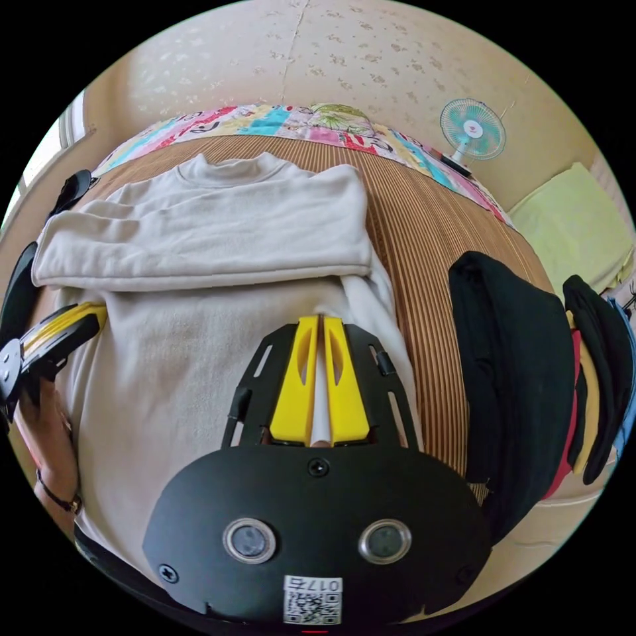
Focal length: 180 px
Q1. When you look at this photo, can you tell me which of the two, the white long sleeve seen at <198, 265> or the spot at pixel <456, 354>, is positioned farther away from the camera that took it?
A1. The spot at pixel <456, 354>, it's more distant.

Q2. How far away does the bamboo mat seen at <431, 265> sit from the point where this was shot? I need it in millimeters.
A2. 218 millimeters.

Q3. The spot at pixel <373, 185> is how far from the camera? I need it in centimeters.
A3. The camera is 28.1 centimeters from the spot at pixel <373, 185>.

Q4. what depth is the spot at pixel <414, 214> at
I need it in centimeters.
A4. Around 26.4 centimeters.

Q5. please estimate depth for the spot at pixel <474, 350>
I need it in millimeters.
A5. 157 millimeters or so.

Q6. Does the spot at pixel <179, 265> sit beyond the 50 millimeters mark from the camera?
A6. yes

